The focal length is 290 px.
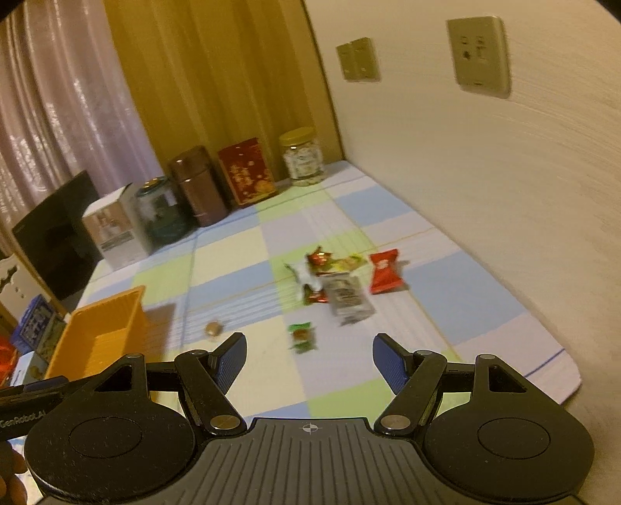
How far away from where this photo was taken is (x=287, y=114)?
71.7 centimetres

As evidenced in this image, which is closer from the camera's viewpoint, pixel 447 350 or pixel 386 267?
pixel 447 350

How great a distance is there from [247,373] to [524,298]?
0.377 m

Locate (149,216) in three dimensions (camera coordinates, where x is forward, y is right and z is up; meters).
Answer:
(0.674, -0.420, 0.138)

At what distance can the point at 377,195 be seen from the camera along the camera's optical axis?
0.614m

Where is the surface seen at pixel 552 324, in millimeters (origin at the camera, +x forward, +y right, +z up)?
(256, 296, -68)

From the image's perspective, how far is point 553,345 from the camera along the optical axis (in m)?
0.245

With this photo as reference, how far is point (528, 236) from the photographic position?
0.266m

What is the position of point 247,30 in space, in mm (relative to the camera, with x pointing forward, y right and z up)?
(550, -159, 615)

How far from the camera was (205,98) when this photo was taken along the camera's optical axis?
63.3cm

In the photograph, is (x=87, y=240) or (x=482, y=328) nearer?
(x=482, y=328)

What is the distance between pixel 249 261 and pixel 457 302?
37.5cm

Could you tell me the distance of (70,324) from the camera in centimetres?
43.5

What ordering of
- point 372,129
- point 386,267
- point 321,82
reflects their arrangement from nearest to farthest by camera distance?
point 386,267
point 372,129
point 321,82

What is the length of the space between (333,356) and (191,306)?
291 mm

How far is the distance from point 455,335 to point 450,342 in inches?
0.46

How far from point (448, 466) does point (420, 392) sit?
0.093 feet

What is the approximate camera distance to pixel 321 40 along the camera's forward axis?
0.577 meters

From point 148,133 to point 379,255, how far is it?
2.208ft

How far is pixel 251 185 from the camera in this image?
710 mm

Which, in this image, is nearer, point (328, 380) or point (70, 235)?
point (328, 380)

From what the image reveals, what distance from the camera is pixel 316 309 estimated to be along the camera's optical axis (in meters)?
0.408

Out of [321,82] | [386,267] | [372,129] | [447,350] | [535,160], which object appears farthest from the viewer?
[321,82]
